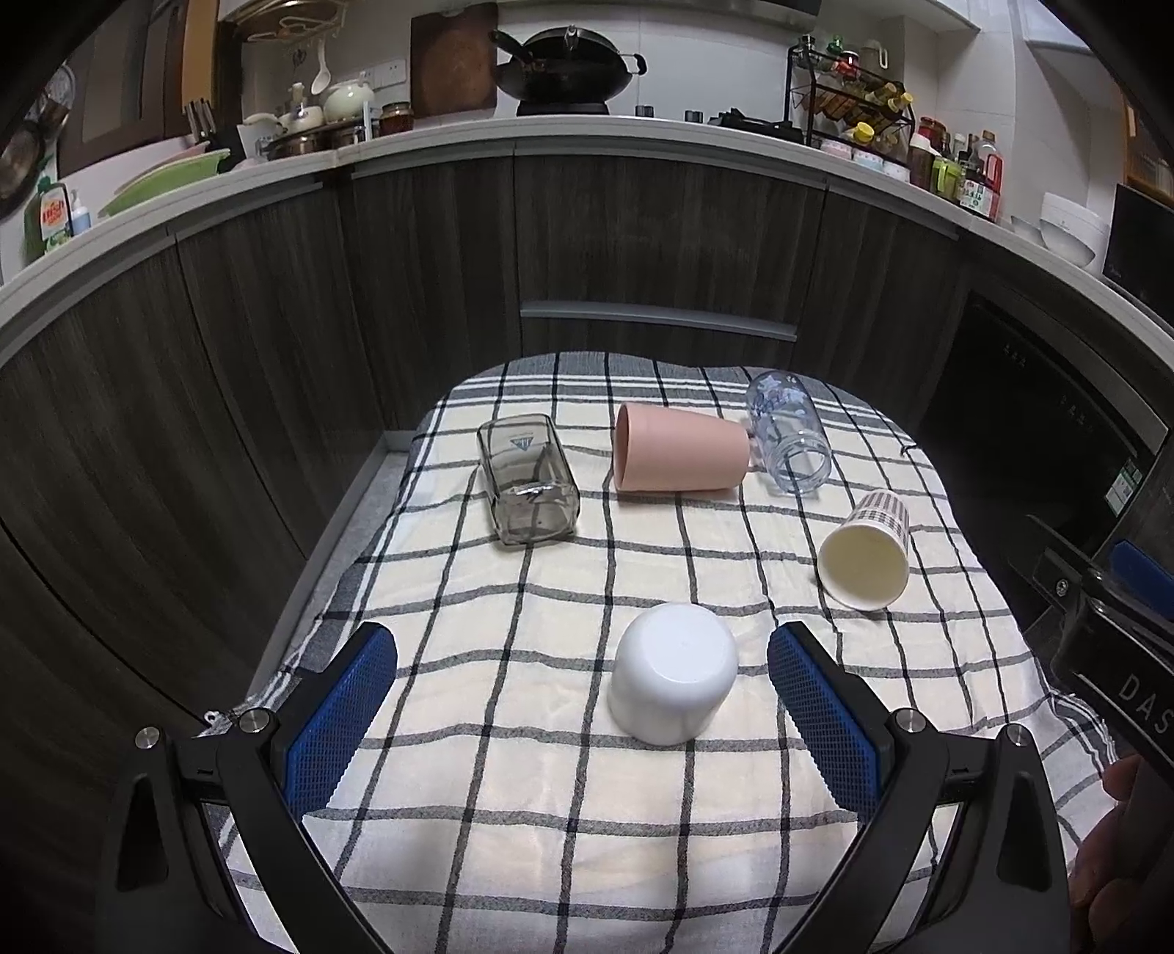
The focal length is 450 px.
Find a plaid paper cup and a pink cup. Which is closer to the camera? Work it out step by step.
Plaid paper cup: pixel (866, 551), depth ≈ 27.2 cm
Pink cup: pixel (679, 448), depth ≈ 34.1 cm
Compare the depths: 27.2 < 34.1
Closer to the camera: plaid paper cup
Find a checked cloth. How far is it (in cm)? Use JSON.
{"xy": [513, 800], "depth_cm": 20.0}
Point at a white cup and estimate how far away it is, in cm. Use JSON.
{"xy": [674, 682], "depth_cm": 19.4}
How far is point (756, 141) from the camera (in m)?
0.547
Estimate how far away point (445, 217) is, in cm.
71.8
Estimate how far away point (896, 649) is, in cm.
26.3
